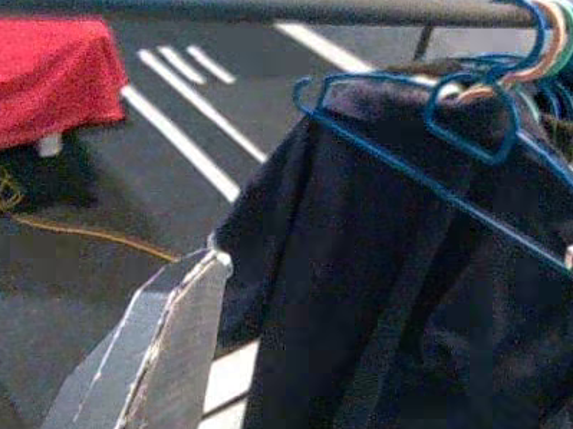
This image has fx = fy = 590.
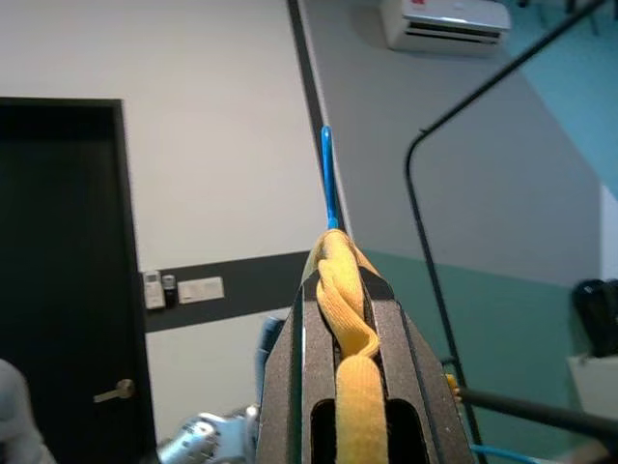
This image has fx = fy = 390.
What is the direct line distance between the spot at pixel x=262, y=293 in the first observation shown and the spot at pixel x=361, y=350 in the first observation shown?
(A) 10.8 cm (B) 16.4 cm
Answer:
(A) 10.8 cm
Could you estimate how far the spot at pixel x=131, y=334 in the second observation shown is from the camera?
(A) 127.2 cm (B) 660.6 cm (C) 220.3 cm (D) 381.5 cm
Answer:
(A) 127.2 cm
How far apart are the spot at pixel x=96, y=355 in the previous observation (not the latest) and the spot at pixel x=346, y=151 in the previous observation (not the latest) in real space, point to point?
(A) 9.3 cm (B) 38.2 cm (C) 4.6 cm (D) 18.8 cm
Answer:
(B) 38.2 cm
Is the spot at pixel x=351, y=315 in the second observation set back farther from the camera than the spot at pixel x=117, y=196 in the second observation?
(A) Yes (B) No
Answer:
(B) No
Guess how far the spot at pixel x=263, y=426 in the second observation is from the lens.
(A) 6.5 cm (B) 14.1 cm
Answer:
(A) 6.5 cm
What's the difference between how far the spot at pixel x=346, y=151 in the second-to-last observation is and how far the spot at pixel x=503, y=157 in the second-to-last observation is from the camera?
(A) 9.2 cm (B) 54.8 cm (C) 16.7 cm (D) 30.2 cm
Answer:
(A) 9.2 cm
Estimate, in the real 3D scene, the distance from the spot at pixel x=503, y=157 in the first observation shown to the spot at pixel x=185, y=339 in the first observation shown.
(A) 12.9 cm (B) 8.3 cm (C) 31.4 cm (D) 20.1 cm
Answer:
(C) 31.4 cm
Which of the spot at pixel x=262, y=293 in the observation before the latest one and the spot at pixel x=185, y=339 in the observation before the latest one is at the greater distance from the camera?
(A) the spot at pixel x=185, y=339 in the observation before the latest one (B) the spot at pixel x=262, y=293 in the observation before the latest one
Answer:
(B) the spot at pixel x=262, y=293 in the observation before the latest one
